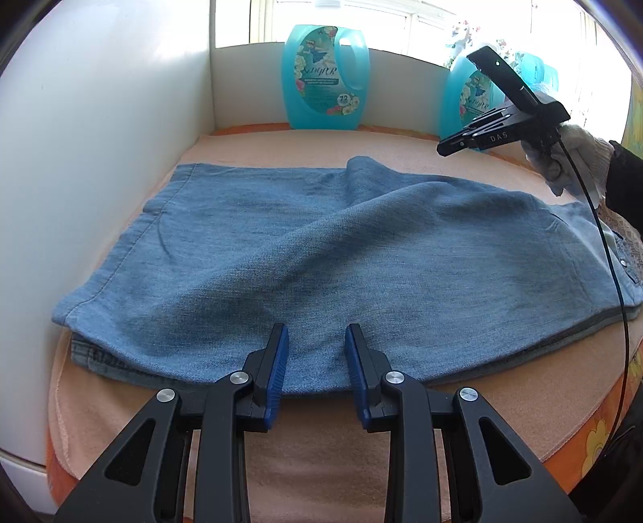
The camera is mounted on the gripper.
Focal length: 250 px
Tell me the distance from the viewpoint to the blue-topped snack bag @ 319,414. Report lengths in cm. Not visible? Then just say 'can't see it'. can't see it
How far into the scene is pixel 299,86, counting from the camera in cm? Around 35.8 cm.
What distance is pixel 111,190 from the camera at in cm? The depth is 16.7 cm.
